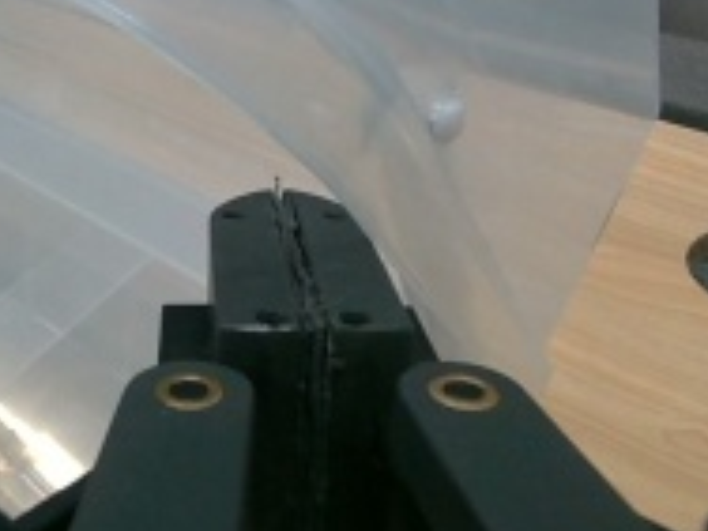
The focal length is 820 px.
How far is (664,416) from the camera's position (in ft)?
1.121

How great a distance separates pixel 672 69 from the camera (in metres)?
1.510

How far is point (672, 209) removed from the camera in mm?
420

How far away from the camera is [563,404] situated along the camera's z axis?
1.134 feet

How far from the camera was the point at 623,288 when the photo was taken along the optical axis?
1.271 ft

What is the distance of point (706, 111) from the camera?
56.28 inches

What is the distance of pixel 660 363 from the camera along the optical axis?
358 millimetres

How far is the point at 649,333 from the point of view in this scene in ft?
1.211
